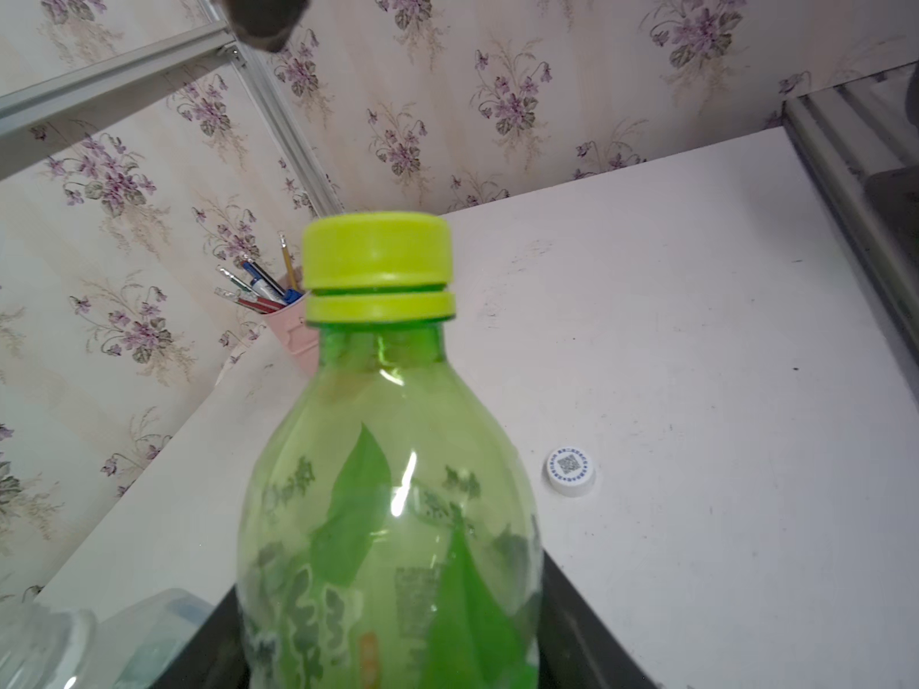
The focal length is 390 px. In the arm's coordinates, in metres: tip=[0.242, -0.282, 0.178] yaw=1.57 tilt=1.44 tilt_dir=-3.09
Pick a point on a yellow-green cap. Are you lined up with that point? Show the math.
Yellow-green cap: pixel (370, 254)
Where the gripper would land if it went straight down: (403, 558)
Error right in the image ≈ 0.023 m (as if seen from straight overhead; perspective puts the point's pixel left of the landing spot)
Error up in the image ≈ 0.014 m
Image right, in the arm's axes = (cos(yaw), sin(yaw)) = (cos(1.57), sin(1.57)) = (0.001, 1.000)
Image up, in the arm's axes = (-sin(yaw), cos(yaw)) = (-1.000, 0.001)
Move = error right × image right + error up × image up = 0.023 × (0.001, 1.000) + 0.014 × (-1.000, 0.001) = (-0.014, 0.023) m
Target = tip + move = (0.242, -0.282) + (-0.014, 0.023) = (0.228, -0.259) m
Length of the move = √((-0.014)² + 0.023²) = 0.027 m
Lined up (within 0.02 m)? 0.027 ≥ 0.02, so no
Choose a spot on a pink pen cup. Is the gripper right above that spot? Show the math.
Pink pen cup: pixel (285, 321)
Where the gripper would land if it went straight down: (403, 558)
Error right in the image ≈ -0.158 m
Error up in the image ≈ 0.290 m
Image right, in the arm's axes = (cos(yaw), sin(yaw)) = (cos(1.57), sin(1.57)) = (0.001, 1.000)
Image up, in the arm's axes = (-sin(yaw), cos(yaw)) = (-1.000, 0.001)
Move = error right × image right + error up × image up = -0.158 × (0.001, 1.000) + 0.290 × (-1.000, 0.001) = (-0.290, -0.158) m
Target = tip + move = (0.242, -0.282) + (-0.290, -0.158) = (-0.048, -0.440) m
Length of the move = √((-0.290)² + (-0.158)²) = 0.330 m
Lined up (within 0.02 m)? 0.330 ≥ 0.02, so no
